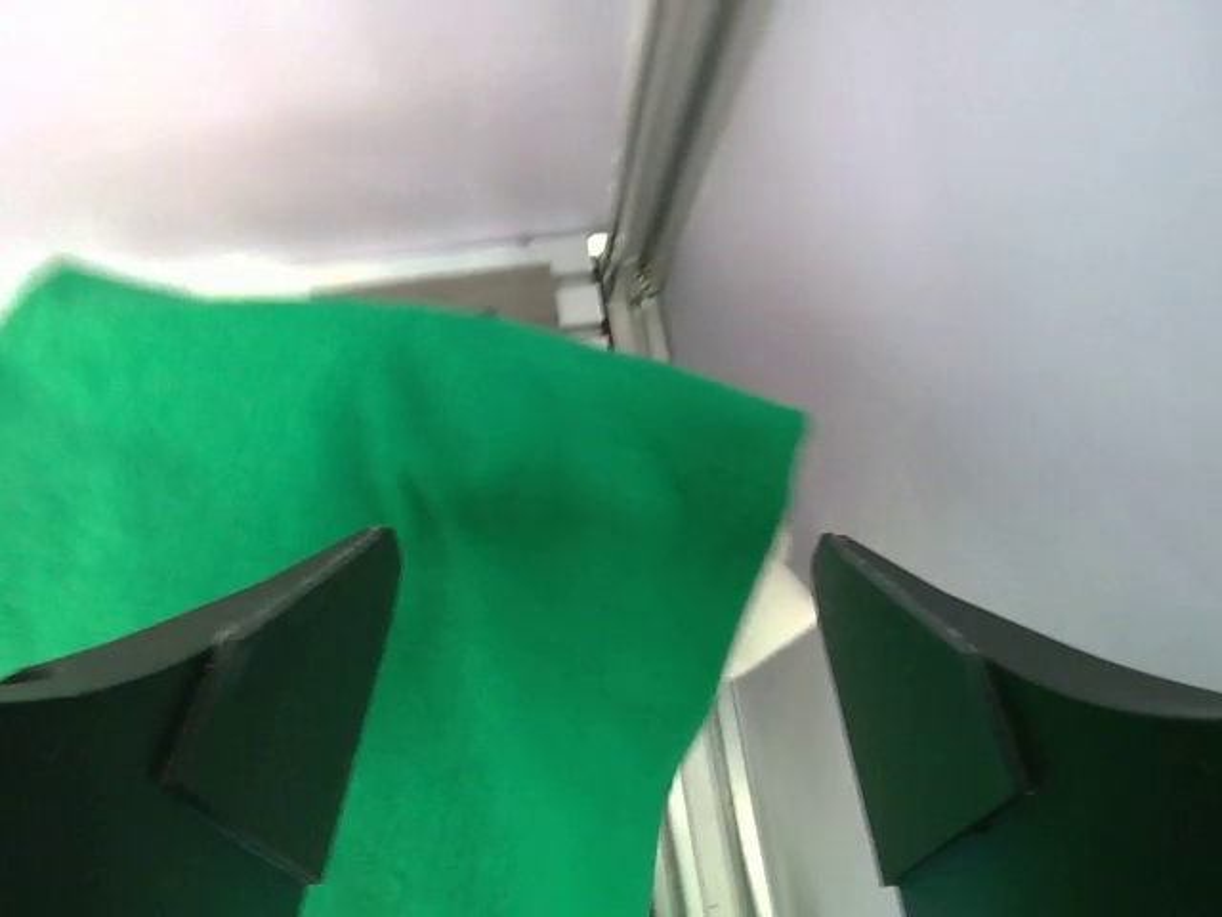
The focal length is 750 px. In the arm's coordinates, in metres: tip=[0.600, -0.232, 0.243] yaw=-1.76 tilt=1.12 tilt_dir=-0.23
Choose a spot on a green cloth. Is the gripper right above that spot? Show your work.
Green cloth: pixel (583, 501)
Where the gripper would land: (581, 575)
Error right in the picture ≈ 0.000 m
Error up in the picture ≈ 0.021 m
Picture right, in the arm's axes = (cos(yaw), sin(yaw)) = (cos(-1.76), sin(-1.76)) = (-0.188, -0.982)
Picture up, in the arm's axes = (-sin(yaw), cos(yaw)) = (0.982, -0.188)
Move = error right * picture right + error up * picture up = 0.000 * (-0.188, -0.982) + 0.021 * (0.982, -0.188) = (0.021, -0.004) m
Goal = tip + move = (0.600, -0.232) + (0.021, -0.004) = (0.621, -0.236) m
Distance to move = sqrt(0.021^2 + (-0.004)^2) = 0.021 m
Lined up (within 0.02 m)? 0.021 >= 0.02, so no
